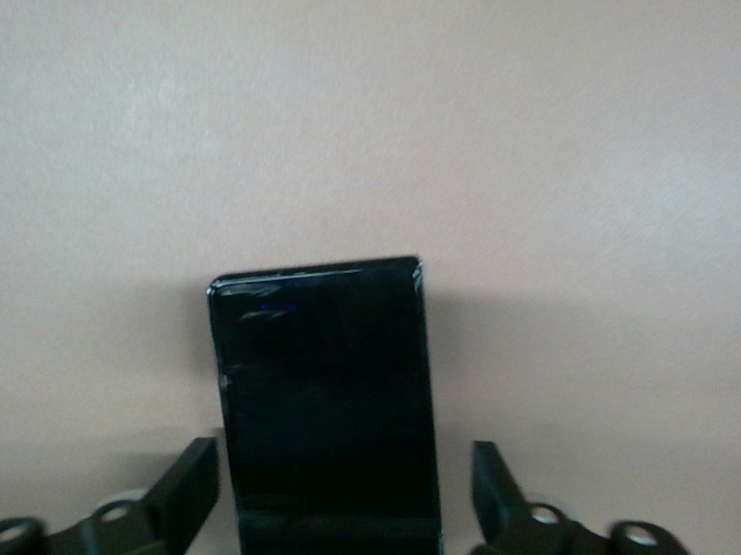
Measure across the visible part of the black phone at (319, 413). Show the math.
Real size ~ 6.8 cm
Edge pixels: (225, 421), (431, 404)
Size in the image = sqrt((431 - 225)**2 + (421 - 404)**2) = 207 px
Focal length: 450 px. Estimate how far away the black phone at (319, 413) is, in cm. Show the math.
Distance = focal length * real size / size in the image = 450 * 6.8 / 207 = 14.8 cm
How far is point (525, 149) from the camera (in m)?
0.164
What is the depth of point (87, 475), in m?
0.151
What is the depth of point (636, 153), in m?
0.172
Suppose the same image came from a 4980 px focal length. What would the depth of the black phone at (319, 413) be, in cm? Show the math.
Distance = focal length * real size / size in the image = 4980 * 6.8 / 207 = 163.6 cm
